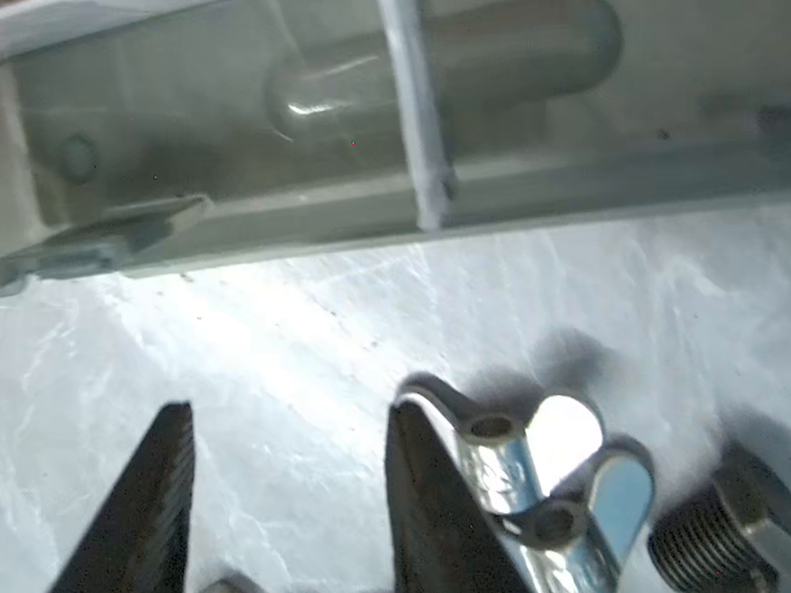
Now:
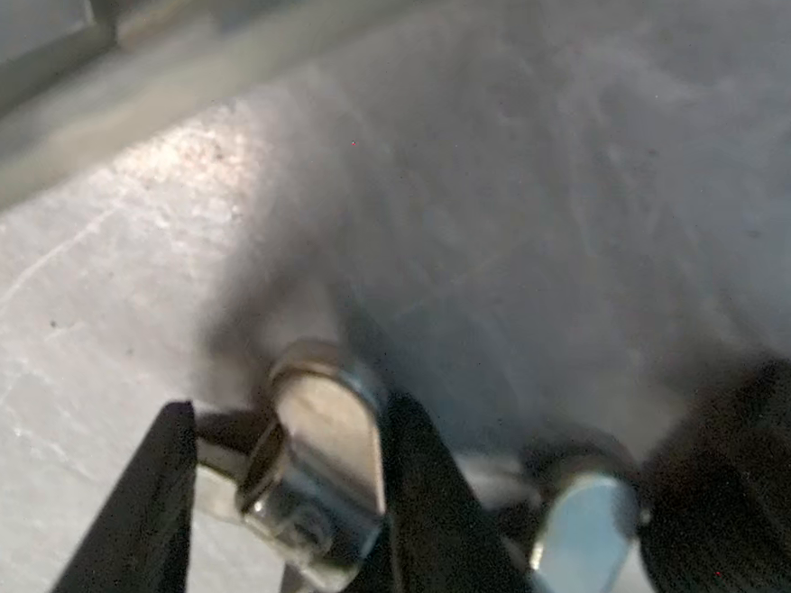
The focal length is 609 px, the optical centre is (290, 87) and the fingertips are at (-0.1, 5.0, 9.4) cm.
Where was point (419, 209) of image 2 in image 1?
[572, 309]
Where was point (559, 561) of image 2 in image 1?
[602, 507]
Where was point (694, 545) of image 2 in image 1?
[682, 531]
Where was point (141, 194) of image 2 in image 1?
[421, 255]
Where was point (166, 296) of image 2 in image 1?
[413, 314]
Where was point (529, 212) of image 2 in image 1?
[628, 328]
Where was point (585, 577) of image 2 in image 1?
[618, 523]
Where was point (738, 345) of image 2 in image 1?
[721, 434]
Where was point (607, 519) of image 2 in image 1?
[634, 490]
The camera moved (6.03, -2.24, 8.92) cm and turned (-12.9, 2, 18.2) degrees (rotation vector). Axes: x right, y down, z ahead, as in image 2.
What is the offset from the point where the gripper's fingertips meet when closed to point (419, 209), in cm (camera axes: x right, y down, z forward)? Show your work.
Match in image 1: (572, 309)
Lens distortion: small
Without the rotation = (572, 309) rotated by (12.9, -2, -18.2) degrees = (568, 74)
Shift in x = 568 - 419 = 149 px
Pixels from centre = 568 - 290 = 278 px
Depth = (focal length * move right - pixels from centre * move ahead) / shift = (609 * 6.03 - 278 * 8.92) / 149 = (3672.27 - 2479.76) / 149 = 1192.51 / 149 = 8.0 cm
Right of the camera = (x - centre x) * depth / focal length = (419 - 290) * 8.0 / 609 = 1.7 cm
Down from the camera = (y - centre y) * depth / focal length = (209 - 87) * 8.0 / 609 = 1.6 cm
Offset = (right, down, depth) - fingertips = (1.7, 1.6, 8.0) - (-0.1, 5.0, 9.4) = (1.8, -3.4, -1.4) cm
If I closed now, would that point be between the fingertips? no
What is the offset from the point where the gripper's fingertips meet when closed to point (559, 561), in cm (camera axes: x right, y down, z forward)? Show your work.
Match in image 1: (602, 507)
Lens distortion: small
Without the rotation = (602, 507) rotated by (12.9, -2, -18.2) degrees = (629, 229)
Shift in y = 229 - 561 = -332 px
Pixels from centre = 229 - 87 = 142 px
Depth = (focal length * move down - pixels from centre * move ahead) / shift = (609 * (-2.24) - 142 * 8.92) / (-332) = (-1364.16 - 1266.64) / (-332) = -2630.8 / (-332) = 7.9 cm
Right of the camera ≈ 3.5 cm
Down from the camera ≈ 5.8 cm
Offset = (right, down, depth) - fingertips = (3.5, 5.8, 7.9) - (-0.1, 5.0, 9.4) = (3.6, 0.8, -1.5) cm
If I closed now, would that point be between the fingertips? maybe
